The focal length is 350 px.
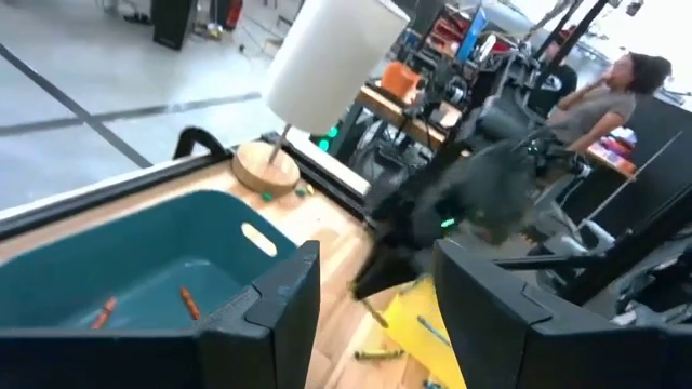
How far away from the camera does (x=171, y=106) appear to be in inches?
97.62

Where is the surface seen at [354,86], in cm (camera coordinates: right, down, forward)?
(1.0, -19.1, 60.4)

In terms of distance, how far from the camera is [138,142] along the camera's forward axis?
202.6 centimetres

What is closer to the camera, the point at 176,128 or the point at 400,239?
the point at 400,239

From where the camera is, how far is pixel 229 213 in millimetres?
479

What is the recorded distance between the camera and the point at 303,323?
0.081 meters

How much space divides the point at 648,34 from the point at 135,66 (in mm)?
5173

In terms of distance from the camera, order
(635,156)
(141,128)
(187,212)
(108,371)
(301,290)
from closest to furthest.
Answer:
(108,371), (301,290), (187,212), (141,128), (635,156)

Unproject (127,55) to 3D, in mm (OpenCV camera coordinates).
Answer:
(-1770, -1135, 2773)

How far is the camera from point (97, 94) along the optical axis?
2193 millimetres

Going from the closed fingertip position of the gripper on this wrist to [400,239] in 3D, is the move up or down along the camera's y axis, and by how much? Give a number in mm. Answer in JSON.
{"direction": "down", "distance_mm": 26}

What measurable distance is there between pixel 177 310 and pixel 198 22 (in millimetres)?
4202

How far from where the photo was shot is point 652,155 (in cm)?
319.6

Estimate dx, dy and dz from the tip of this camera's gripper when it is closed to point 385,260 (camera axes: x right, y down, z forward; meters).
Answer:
(0.031, 0.051, 0.279)

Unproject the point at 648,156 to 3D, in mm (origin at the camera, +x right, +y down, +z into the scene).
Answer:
(2790, -385, 3221)

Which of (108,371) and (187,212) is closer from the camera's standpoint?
(108,371)

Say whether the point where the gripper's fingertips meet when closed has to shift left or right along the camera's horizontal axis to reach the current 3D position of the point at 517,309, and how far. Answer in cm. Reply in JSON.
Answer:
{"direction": "right", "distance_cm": 2.1}

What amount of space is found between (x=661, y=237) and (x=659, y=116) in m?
3.786

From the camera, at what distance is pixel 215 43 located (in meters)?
3.880

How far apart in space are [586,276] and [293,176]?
0.604 m

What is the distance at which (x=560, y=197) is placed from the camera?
12.854ft

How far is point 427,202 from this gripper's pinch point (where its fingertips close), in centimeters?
25.9

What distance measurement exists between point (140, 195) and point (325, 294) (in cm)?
33.9

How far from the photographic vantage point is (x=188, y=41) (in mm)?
3594

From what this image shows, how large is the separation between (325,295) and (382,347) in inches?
4.72

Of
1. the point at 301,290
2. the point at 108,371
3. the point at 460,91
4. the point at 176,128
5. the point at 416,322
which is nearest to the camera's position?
the point at 108,371

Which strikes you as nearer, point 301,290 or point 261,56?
point 301,290
